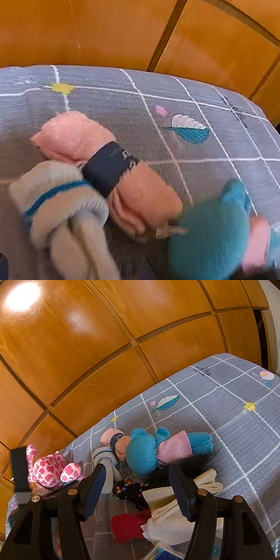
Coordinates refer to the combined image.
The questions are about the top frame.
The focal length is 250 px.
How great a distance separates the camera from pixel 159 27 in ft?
1.176

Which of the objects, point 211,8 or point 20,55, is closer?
point 20,55

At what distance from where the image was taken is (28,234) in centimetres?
14.5

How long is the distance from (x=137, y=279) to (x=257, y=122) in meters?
0.423

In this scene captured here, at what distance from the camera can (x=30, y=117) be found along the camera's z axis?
215mm

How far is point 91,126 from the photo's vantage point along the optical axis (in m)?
0.193

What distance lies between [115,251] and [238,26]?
46.1cm

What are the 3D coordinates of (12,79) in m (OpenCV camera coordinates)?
(-0.137, -0.075, 0.243)

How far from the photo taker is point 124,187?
16.8 centimetres

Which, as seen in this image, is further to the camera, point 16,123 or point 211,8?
point 211,8

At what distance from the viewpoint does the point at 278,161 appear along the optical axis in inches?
16.02

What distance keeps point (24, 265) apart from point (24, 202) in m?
0.045

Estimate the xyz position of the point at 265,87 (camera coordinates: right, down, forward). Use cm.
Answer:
(37.6, -16.9, 64.0)

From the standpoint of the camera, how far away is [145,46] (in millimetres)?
377

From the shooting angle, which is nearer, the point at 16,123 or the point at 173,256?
the point at 173,256

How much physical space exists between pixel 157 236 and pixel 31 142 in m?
0.131

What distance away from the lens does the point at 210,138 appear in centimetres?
33.1
